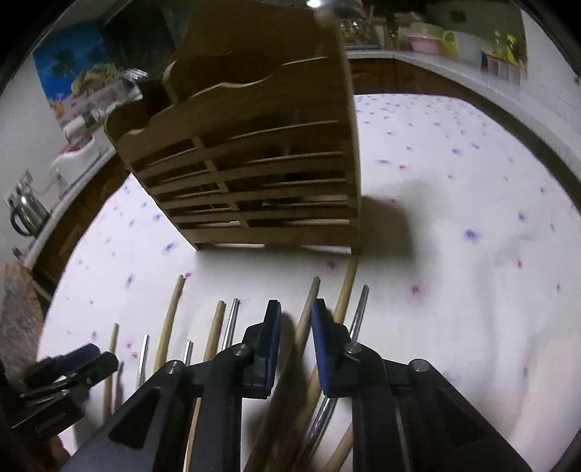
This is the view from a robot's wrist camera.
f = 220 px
Need depth of the wooden holder located at (254, 170) from the camera. Measure in centimetres. Number only. 10
Need depth of the point at (318, 416) from the camera. Measure in centimetres. Number only. 9
Need depth of the point at (428, 184) from the camera. Measure in centimetres. Number only. 16
